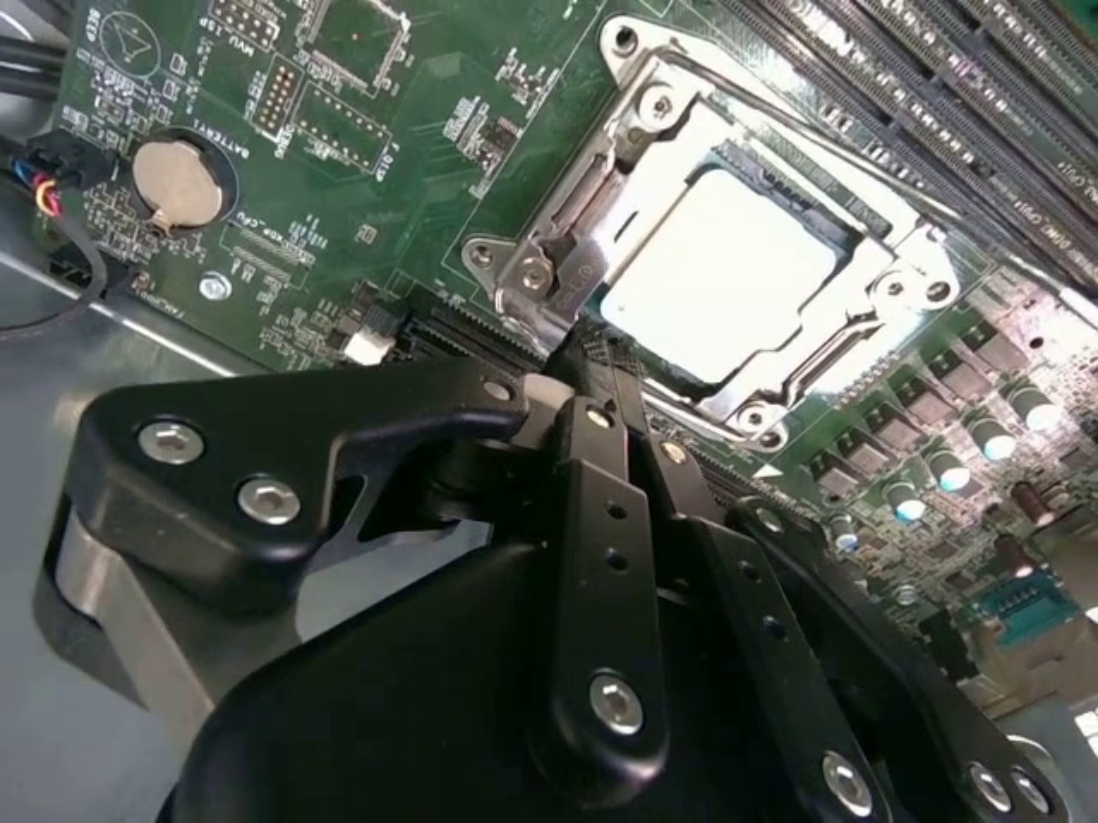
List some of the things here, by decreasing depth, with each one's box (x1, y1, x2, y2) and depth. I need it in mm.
1. cylindrical capacitor: [993, 535, 1035, 580]; 202 mm
2. cylindrical capacitor: [830, 514, 860, 552]; 199 mm
3. black memory slot: [695, 451, 806, 525]; 196 mm
4. cylindrical capacitor: [1011, 482, 1055, 526]; 191 mm
5. cylindrical capacitor: [885, 482, 926, 523]; 191 mm
6. cylindrical capacitor: [928, 451, 971, 492]; 183 mm
7. cylindrical capacitor: [968, 418, 1017, 461]; 176 mm
8. black memory slot: [398, 291, 542, 377]; 171 mm
9. cylindrical capacitor: [1009, 386, 1062, 432]; 169 mm
10. green motherboard: [58, 0, 1098, 624]; 150 mm
11. black cable: [0, 137, 108, 345]; 147 mm
12. black memory slot: [721, 0, 1095, 281]; 145 mm
13. black memory slot: [856, 0, 1098, 218]; 138 mm

